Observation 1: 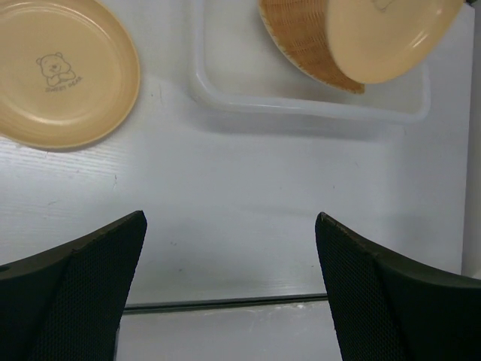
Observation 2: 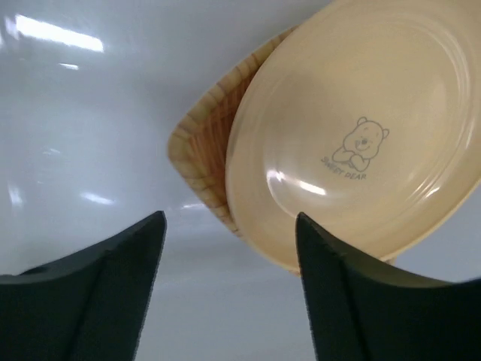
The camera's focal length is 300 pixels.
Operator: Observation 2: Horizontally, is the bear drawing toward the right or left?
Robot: Right.
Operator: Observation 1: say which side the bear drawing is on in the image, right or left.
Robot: Left.
